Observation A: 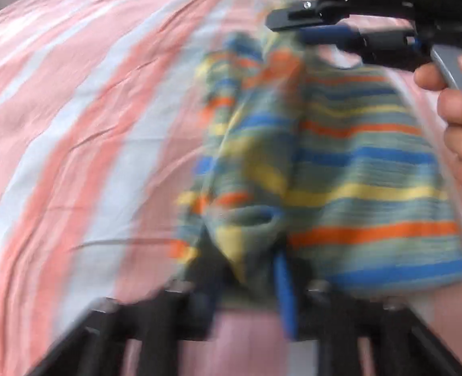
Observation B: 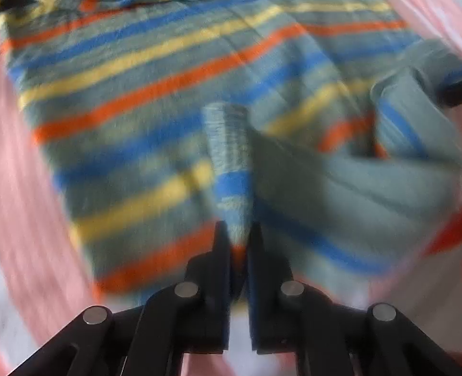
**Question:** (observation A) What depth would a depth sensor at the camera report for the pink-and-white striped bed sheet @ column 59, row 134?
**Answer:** 5.2 inches.

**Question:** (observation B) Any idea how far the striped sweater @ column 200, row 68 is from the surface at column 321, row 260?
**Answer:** 5.8 inches.

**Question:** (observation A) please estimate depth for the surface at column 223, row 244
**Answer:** 4.0 inches.

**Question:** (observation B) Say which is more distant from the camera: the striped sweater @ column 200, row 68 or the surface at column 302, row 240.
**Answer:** The striped sweater @ column 200, row 68.

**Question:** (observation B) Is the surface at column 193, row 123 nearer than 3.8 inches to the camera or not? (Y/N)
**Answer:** N.

